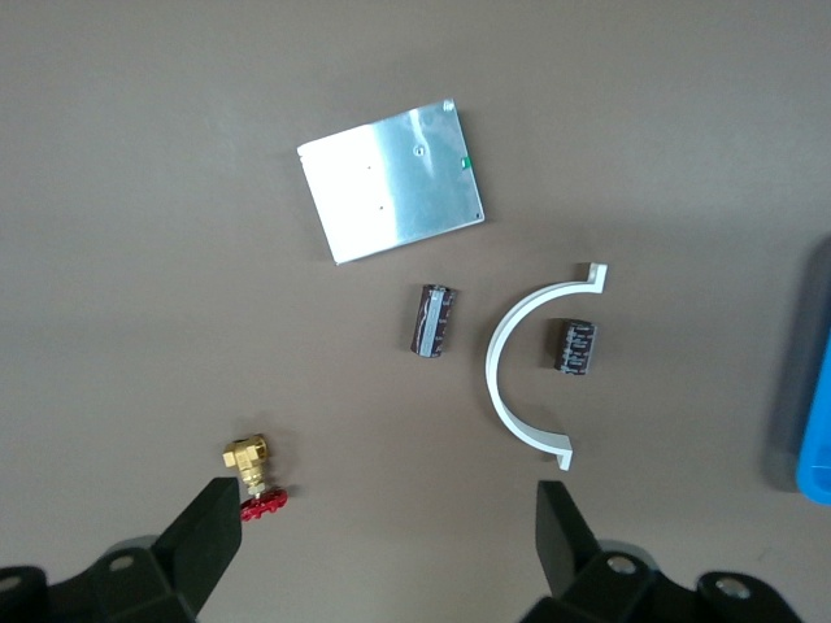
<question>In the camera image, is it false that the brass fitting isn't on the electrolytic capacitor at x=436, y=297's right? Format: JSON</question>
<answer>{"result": "no"}</answer>
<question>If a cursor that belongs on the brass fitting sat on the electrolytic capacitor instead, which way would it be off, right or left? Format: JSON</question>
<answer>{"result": "right"}</answer>
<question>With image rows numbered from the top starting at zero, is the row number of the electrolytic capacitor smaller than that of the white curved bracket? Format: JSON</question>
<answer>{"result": "yes"}</answer>
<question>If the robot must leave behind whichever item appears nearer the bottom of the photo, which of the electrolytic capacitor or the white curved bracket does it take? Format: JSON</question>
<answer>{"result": "the electrolytic capacitor"}</answer>
